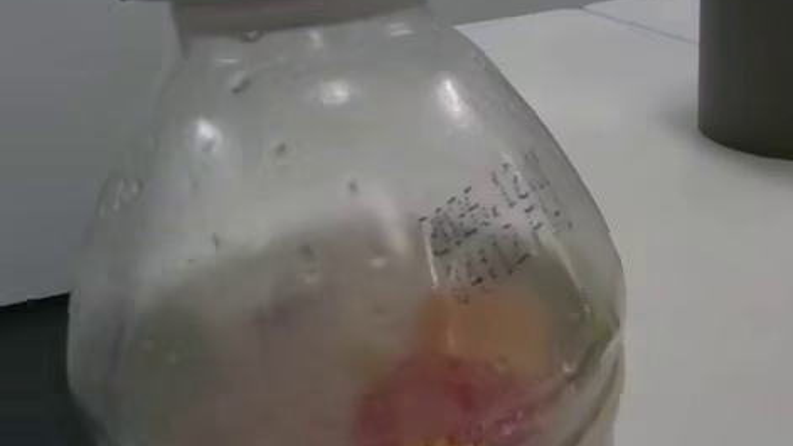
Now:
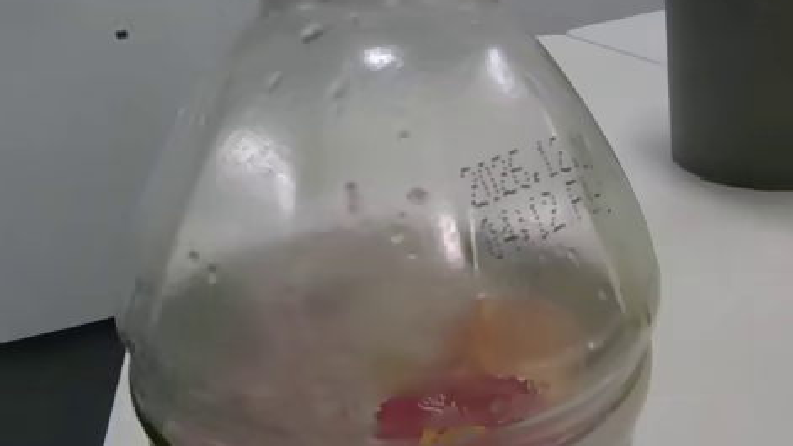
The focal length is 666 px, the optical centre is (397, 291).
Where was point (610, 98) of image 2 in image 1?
[632, 72]
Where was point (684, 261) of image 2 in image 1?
[715, 230]
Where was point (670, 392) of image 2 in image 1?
[706, 357]
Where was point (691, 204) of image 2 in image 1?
[719, 175]
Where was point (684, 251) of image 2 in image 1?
[714, 220]
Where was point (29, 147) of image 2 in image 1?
[31, 109]
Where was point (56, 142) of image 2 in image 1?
[59, 105]
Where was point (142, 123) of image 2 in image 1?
[147, 89]
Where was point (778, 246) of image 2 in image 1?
out of view
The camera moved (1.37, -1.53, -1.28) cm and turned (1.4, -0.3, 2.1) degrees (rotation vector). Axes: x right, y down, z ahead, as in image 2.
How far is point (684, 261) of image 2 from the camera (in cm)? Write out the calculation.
Match in image 1: (715, 230)
Lens distortion: small
Corrected for the turn = (715, 230) rotated by (-1.4, 0.3, -2.1) degrees = (716, 235)
Parallax in x = 716 - 684 = 32 px
Pixels from centre = 716 - 397 = 319 px
Depth = (focal length * move right - pixels from centre * move ahead) / parallax = (666 * 1.37 - 319 * (-1.28)) / 32 = (912.42 - (-408.32)) / 32 = 1320.74 / 32 = 41.3 cm
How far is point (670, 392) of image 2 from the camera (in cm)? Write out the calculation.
Match in image 1: (706, 357)
Lens distortion: small
Corrected for the turn = (706, 357) rotated by (-1.4, 0.3, -2.1) degrees = (714, 362)
Parallax in x = 714 - 670 = 44 px
Pixels from centre = 714 - 397 = 317 px
Depth = (focal length * move right - pixels from centre * move ahead) / parallax = (666 * 1.37 - 317 * (-1.28)) / 44 = (912.42 - (-405.76)) / 44 = 1318.18 / 44 = 30.0 cm
